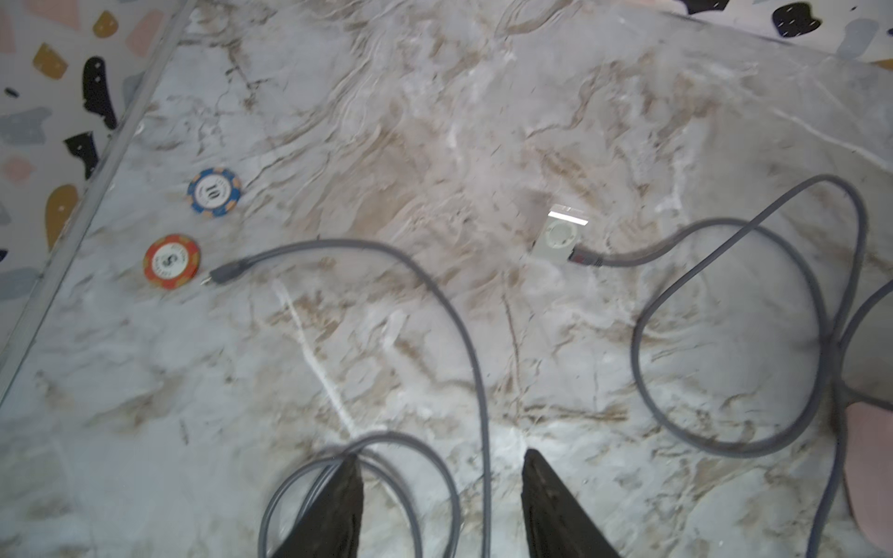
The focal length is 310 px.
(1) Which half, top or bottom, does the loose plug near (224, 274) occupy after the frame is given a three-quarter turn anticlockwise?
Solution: top
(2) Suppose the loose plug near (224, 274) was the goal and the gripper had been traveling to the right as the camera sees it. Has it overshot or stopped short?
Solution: overshot
